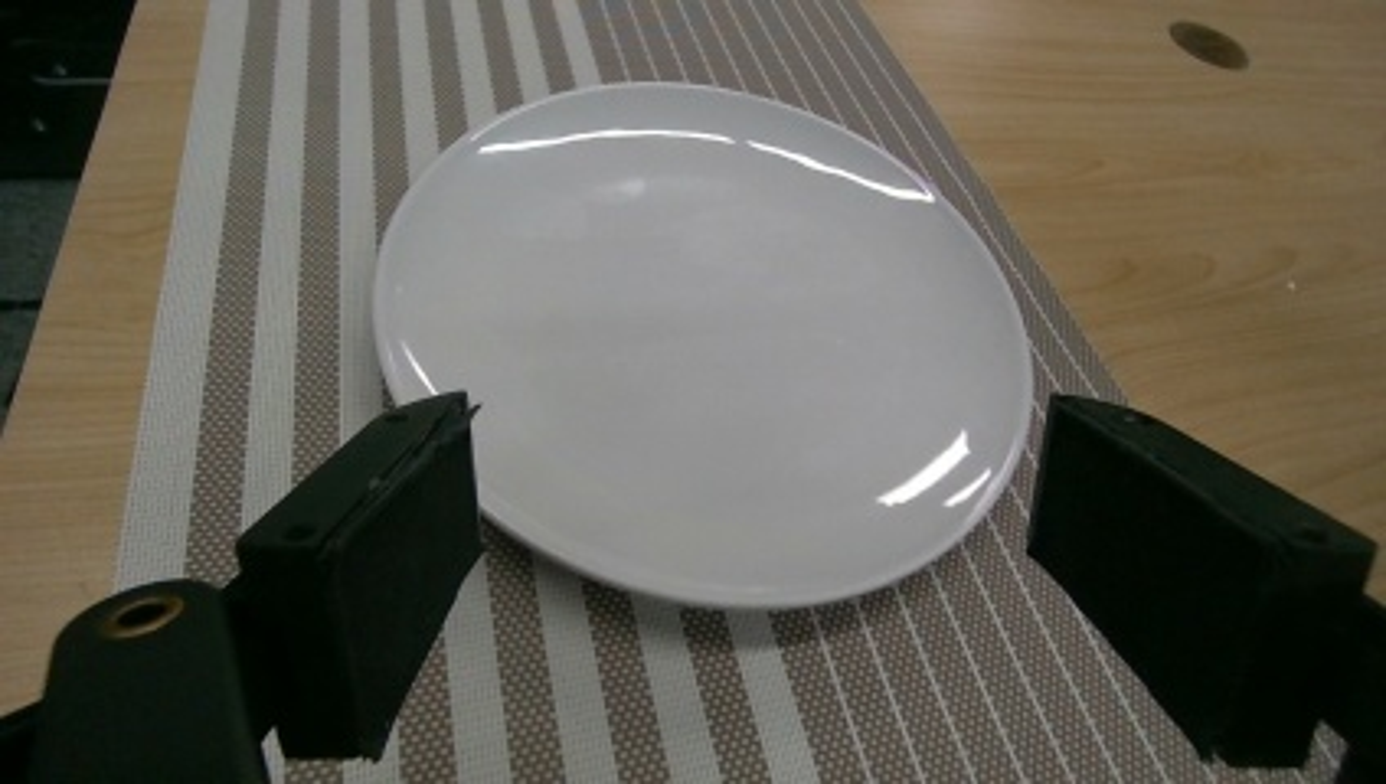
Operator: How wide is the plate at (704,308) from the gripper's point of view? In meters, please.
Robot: Approx. 0.192 m.
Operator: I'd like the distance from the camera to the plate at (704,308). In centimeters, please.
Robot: Approx. 23.5 cm.
